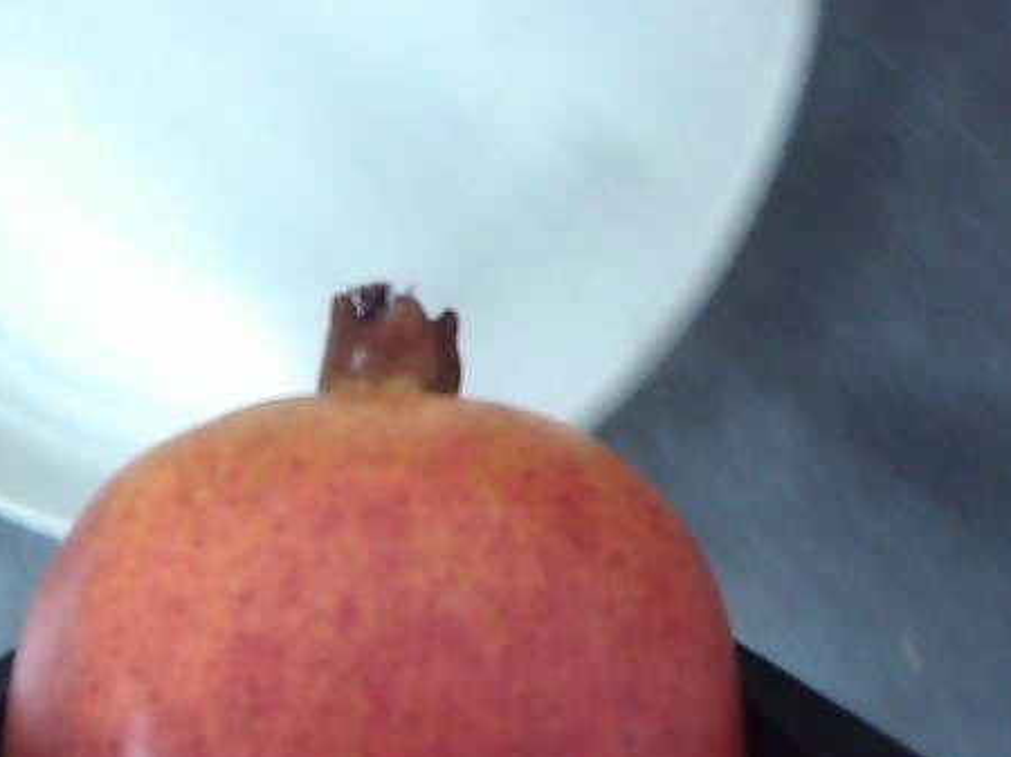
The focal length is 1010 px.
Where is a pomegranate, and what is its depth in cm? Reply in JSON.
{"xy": [376, 675], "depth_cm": 7.8}
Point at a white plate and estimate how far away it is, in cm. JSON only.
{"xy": [149, 135], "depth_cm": 19.3}
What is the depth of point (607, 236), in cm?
17.2
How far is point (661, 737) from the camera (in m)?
0.083
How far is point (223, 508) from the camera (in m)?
0.088
